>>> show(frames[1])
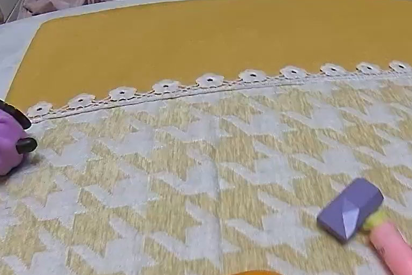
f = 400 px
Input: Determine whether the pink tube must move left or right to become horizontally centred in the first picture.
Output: Left
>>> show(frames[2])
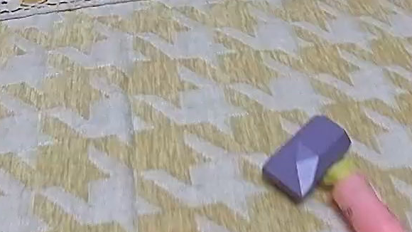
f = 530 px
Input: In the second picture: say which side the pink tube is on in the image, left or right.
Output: Right
